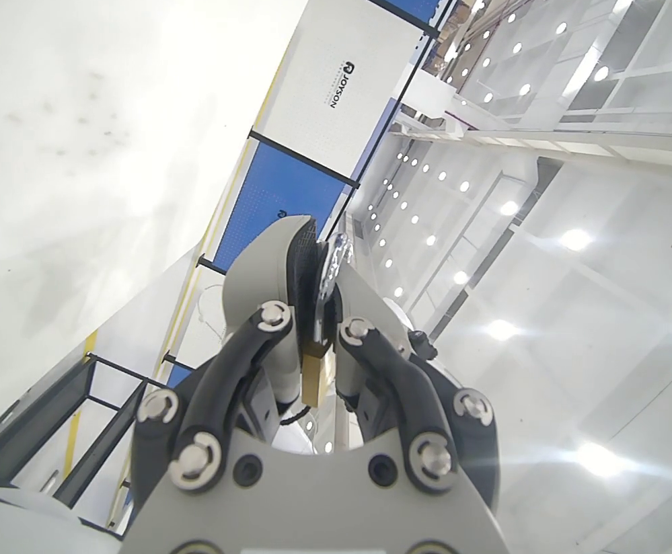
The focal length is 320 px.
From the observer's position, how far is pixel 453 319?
7089 millimetres

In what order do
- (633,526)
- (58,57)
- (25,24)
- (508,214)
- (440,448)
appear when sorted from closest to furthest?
1. (440,448)
2. (25,24)
3. (58,57)
4. (633,526)
5. (508,214)

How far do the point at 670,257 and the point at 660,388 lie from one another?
189.6cm

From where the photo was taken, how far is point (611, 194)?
17.540 ft

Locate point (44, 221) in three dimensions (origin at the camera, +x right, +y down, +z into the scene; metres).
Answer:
(-0.207, -0.038, 0.209)

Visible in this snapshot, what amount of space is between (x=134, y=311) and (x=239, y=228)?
1.260m

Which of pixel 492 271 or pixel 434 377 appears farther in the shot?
pixel 492 271

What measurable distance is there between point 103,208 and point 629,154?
6.859m

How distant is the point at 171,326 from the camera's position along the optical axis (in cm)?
385.8

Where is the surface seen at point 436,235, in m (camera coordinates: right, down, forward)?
(2.439, -1.003, 7.828)

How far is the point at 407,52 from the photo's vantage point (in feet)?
8.021

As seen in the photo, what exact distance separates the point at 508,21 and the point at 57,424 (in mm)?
10960

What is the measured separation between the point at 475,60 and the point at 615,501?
9.611 meters

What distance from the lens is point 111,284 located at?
38.2 centimetres

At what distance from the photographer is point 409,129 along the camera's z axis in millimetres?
8830

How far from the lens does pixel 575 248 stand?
5.697 m

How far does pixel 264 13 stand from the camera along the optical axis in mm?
370

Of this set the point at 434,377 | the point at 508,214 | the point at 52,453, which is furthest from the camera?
the point at 508,214

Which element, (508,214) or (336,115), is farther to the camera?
(508,214)

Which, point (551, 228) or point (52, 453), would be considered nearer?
point (52, 453)

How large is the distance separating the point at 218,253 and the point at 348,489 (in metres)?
3.638

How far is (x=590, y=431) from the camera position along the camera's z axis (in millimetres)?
5137

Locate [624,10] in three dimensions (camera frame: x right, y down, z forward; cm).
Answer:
(532.0, -483.6, 514.6)
